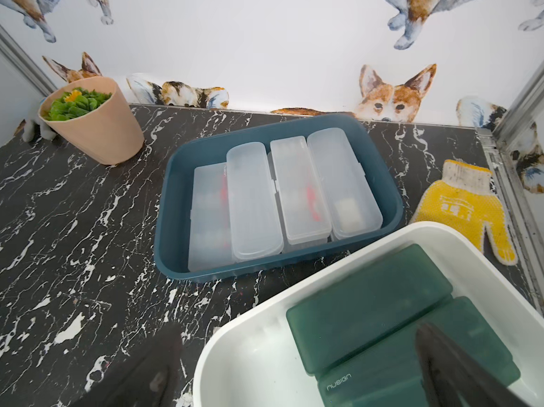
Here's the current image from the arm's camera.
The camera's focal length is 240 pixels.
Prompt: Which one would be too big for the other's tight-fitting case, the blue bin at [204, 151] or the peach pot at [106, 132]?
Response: the blue bin

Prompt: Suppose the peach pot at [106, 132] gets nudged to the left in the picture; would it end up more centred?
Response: no

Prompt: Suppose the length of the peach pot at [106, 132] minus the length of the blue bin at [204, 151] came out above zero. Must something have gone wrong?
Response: yes

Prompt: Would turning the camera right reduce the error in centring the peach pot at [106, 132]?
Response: no

